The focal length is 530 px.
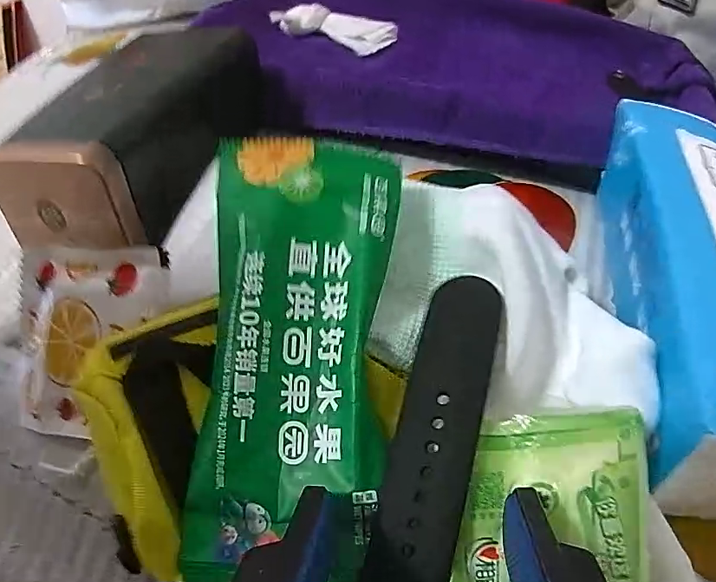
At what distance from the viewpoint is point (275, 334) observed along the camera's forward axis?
135 mm

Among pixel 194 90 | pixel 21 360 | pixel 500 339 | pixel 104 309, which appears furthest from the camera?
pixel 194 90

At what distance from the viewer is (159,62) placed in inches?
8.55

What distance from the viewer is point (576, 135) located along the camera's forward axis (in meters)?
0.223

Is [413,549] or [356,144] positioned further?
[356,144]

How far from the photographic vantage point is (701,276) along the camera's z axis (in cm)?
12.7

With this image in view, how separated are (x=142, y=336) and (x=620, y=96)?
1.052ft

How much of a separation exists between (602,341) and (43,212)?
0.697ft

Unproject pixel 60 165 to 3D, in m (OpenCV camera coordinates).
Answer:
(-0.111, -0.050, 0.173)

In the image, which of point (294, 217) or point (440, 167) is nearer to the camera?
point (294, 217)

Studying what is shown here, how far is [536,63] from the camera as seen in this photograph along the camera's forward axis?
0.341m

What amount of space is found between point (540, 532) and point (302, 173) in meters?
0.112

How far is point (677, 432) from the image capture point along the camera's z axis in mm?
111

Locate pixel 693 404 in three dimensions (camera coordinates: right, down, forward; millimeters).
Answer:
(79, 25, 106)

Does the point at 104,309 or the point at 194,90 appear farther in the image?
the point at 194,90

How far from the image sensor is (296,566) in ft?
0.270

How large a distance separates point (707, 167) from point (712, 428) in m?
0.110

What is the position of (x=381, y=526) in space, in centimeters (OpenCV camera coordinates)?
(0.4, 5.0, 10.6)

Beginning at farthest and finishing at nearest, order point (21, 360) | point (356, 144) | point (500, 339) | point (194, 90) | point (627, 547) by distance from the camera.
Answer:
1. point (356, 144)
2. point (194, 90)
3. point (21, 360)
4. point (500, 339)
5. point (627, 547)

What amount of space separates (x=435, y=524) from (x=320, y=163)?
103 mm

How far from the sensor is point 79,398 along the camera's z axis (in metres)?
0.131

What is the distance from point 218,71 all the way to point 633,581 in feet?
0.794

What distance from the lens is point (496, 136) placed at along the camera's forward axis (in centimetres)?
23.4
